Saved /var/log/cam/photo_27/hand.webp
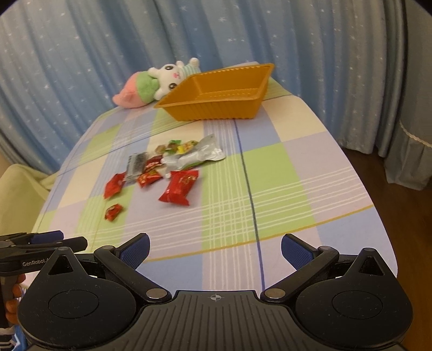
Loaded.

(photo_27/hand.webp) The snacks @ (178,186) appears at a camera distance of 305 mm.
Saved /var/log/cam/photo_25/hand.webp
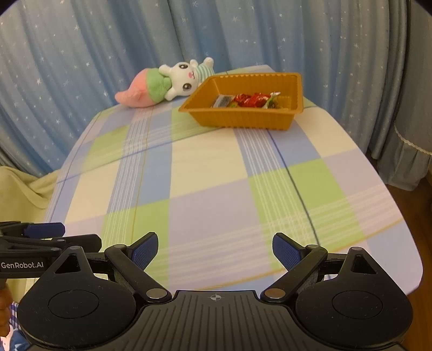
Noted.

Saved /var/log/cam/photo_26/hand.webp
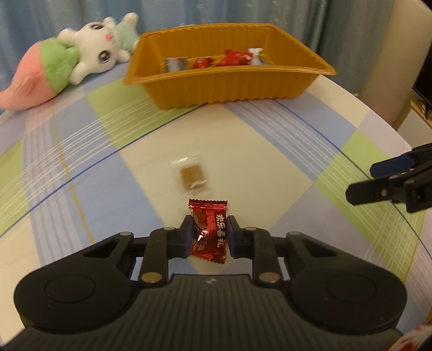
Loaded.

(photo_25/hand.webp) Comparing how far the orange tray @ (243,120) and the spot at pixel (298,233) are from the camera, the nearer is the spot at pixel (298,233).
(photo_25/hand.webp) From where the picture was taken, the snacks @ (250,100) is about 462 mm away.
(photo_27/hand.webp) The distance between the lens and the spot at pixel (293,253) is 112 mm.
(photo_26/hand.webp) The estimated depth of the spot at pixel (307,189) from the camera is 192 mm.
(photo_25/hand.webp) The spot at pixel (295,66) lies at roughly 823 mm from the camera.
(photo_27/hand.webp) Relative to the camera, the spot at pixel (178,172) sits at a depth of 339 mm.
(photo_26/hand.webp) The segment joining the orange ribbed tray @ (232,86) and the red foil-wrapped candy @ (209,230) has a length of 175 mm.
